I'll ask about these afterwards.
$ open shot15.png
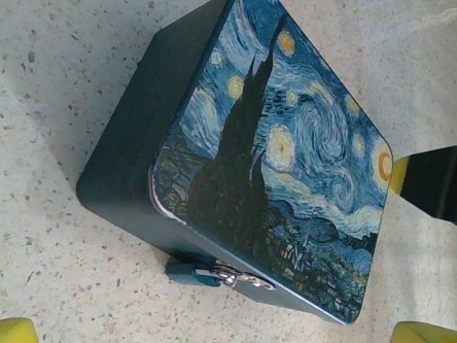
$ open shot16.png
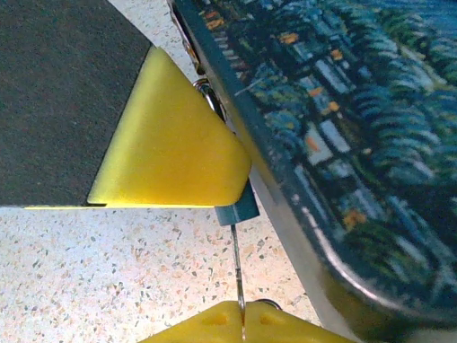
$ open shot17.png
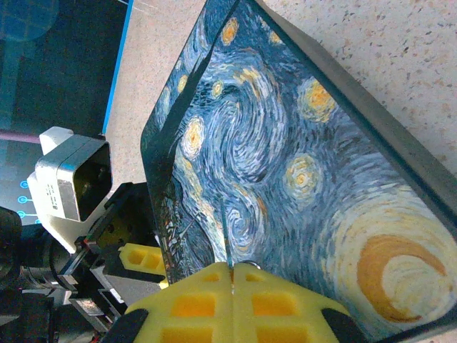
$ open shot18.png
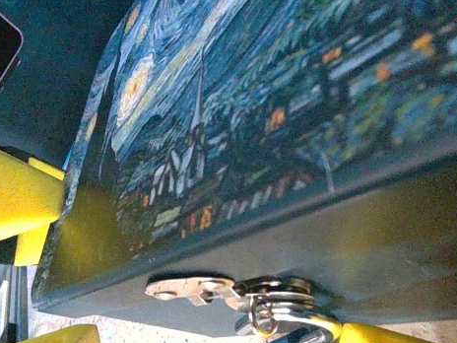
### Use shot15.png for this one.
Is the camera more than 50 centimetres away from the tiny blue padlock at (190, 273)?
no

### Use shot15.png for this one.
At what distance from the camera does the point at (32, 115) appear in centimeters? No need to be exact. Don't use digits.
nineteen centimetres

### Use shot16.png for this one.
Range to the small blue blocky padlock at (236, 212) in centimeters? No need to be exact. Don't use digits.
ten centimetres

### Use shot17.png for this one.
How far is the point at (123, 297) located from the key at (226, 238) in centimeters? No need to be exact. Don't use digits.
nine centimetres

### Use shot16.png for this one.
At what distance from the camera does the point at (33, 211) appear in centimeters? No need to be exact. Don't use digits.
twenty-five centimetres

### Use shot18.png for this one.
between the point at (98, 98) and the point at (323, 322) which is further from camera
the point at (98, 98)

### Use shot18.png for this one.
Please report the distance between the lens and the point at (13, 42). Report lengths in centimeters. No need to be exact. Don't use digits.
twenty centimetres

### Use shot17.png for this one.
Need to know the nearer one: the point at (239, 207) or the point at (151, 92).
the point at (239, 207)

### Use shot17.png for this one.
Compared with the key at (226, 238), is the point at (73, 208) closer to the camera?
no

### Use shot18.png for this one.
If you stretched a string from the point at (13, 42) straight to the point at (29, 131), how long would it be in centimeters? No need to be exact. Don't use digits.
forty-seven centimetres

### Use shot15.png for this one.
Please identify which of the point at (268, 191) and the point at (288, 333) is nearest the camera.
the point at (268, 191)

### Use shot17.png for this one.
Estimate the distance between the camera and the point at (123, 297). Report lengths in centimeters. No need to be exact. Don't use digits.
seventeen centimetres

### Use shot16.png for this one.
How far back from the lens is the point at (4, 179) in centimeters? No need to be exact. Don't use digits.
six centimetres

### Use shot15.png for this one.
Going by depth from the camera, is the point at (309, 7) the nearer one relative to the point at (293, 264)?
no

